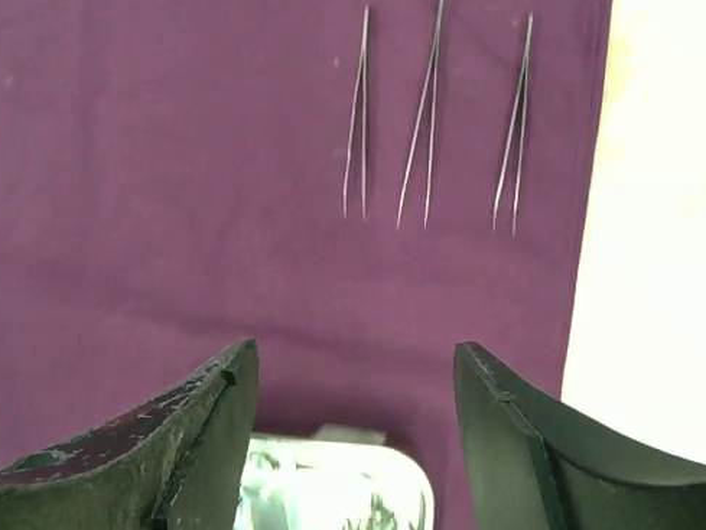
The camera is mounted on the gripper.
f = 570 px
Operator: how far is the spot at pixel x=423, y=412 from the spot at pixel x=93, y=474 in real life
(A) 29 centimeters
(B) 15 centimeters
(C) 41 centimeters
(D) 21 centimeters
Robot: A
Operator: Compute the depth of the spot at pixel x=433, y=181 in camera coordinates.
(A) 61 centimeters
(B) 17 centimeters
(C) 32 centimeters
Robot: C
Operator: what is distance of the spot at pixel x=93, y=474 to the camera
(A) 11 centimeters
(B) 2 centimeters
(C) 6 centimeters
(D) 4 centimeters
Robot: C
Operator: Give me the depth of the spot at pixel x=121, y=155.
(A) 19 centimeters
(B) 35 centimeters
Robot: B
Operator: When you look at this picture and think about how far things are from the camera, which would you say is nearer, the spot at pixel x=673, y=110 or the spot at pixel x=97, y=194?
(A) the spot at pixel x=673, y=110
(B) the spot at pixel x=97, y=194
Robot: A
Operator: What's the camera depth reading for the spot at pixel x=423, y=412?
(A) 53 centimeters
(B) 34 centimeters
Robot: B
